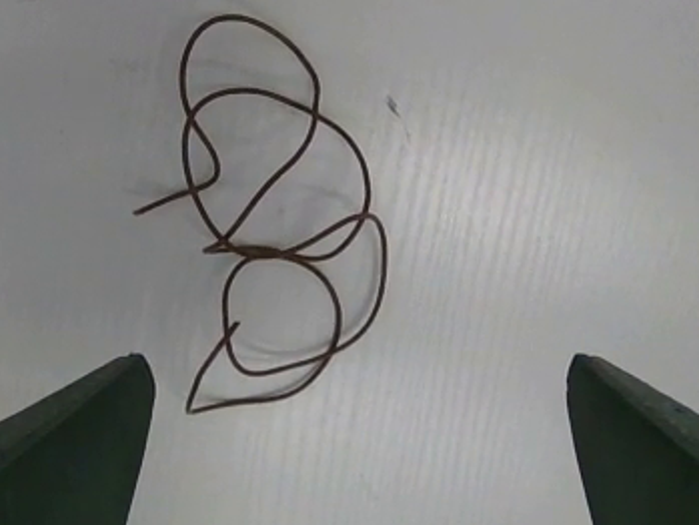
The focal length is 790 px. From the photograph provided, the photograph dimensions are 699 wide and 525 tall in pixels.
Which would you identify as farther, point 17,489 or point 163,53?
point 163,53

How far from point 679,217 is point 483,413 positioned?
4.02 inches

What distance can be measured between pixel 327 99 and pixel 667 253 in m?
0.137

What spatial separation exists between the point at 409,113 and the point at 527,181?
0.159 feet

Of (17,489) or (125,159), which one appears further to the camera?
(125,159)

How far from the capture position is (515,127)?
0.270m

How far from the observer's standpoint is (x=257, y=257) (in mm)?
266

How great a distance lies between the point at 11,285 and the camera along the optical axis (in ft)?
0.846

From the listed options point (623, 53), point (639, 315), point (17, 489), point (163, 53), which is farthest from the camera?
point (639, 315)

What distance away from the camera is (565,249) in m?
0.282

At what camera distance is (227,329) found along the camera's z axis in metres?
0.251

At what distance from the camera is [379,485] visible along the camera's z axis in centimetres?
29.1

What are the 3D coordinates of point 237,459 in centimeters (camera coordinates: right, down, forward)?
(-4.3, 7.2, 28.1)

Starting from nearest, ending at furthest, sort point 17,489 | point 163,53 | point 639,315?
point 17,489
point 163,53
point 639,315

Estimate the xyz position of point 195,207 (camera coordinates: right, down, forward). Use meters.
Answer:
(-0.053, -0.018, 0.260)

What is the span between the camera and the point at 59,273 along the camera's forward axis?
0.850ft

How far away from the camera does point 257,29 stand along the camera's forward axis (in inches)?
9.93

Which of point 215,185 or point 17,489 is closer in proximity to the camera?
point 17,489

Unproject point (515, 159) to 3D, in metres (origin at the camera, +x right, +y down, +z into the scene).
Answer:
(0.056, -0.035, 0.272)

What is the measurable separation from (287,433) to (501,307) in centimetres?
9.0

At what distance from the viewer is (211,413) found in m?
0.277

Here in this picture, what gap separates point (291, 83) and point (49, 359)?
12.4 cm

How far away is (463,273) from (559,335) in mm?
45
